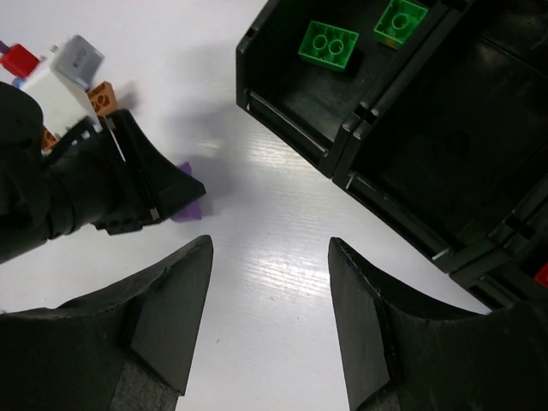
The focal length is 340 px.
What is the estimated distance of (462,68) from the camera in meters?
0.284

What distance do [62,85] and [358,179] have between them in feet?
0.738

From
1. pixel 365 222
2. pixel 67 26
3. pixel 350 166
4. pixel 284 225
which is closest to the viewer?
pixel 350 166

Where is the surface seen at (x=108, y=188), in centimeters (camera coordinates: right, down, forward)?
(-13.5, -1.2, 26.1)

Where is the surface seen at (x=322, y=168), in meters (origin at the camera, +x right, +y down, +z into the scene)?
(0.036, -0.031, 0.291)

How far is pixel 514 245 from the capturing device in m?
0.206

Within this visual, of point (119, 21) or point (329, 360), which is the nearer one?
point (329, 360)

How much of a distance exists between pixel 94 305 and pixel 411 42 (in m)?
0.239

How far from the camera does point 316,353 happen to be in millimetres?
332

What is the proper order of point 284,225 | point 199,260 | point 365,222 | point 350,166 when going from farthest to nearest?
point 284,225, point 365,222, point 350,166, point 199,260

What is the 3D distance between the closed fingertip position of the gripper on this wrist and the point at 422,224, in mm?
158

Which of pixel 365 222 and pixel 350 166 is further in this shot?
pixel 365 222

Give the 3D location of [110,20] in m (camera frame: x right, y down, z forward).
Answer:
(-0.217, -0.233, 0.422)

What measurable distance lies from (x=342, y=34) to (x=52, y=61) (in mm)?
227

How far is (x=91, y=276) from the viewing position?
0.438 metres

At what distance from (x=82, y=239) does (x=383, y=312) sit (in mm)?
470

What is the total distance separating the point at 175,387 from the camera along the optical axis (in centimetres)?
10.2

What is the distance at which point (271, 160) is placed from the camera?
0.346 m

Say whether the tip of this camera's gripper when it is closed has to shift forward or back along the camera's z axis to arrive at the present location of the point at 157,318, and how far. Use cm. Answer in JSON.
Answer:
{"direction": "back", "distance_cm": 6.2}

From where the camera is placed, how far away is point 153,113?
1.309 feet

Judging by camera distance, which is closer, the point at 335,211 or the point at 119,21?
the point at 335,211

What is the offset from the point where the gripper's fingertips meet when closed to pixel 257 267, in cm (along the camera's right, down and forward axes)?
(-1.9, 4.8, 20.4)

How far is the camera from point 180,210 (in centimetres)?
32.6

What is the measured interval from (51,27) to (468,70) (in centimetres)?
52.4

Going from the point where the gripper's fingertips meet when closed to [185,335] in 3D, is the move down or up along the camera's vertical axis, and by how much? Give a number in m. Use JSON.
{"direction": "down", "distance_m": 0.025}

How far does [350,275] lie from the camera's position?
9.9 cm

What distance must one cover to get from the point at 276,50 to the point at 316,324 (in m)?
0.261
